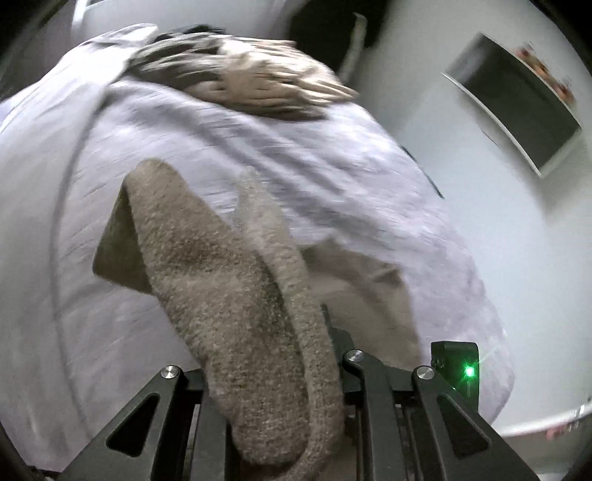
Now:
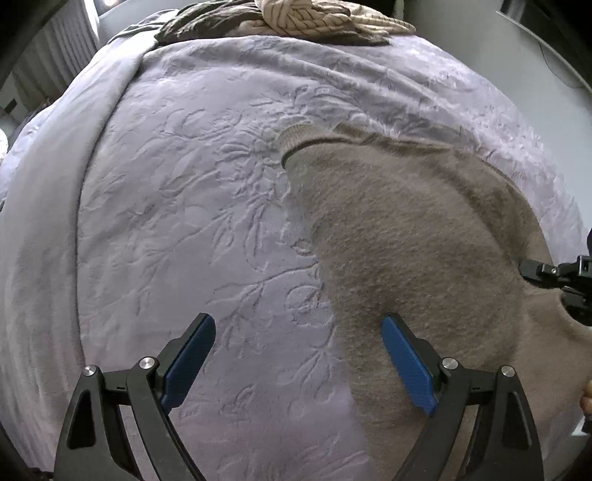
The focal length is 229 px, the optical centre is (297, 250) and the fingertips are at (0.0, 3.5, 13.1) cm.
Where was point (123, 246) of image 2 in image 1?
[103, 305]
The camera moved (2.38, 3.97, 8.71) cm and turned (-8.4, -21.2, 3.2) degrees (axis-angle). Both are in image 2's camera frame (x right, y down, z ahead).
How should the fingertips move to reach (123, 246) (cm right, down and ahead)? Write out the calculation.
Same point in image 1: (103, 305)
Lens distortion: too large to triangulate
Estimated depth: about 15.3 cm
Right of the camera: about -14.8 cm
Down from the camera: about -0.3 cm
From the fingertips = (right, down, depth) - fingertips = (-14.8, -0.3, 15.3) - (0.0, 3.5, 13.1) = (-14.8, -3.8, 2.2) cm
Would closing now pinch that exact spot? no
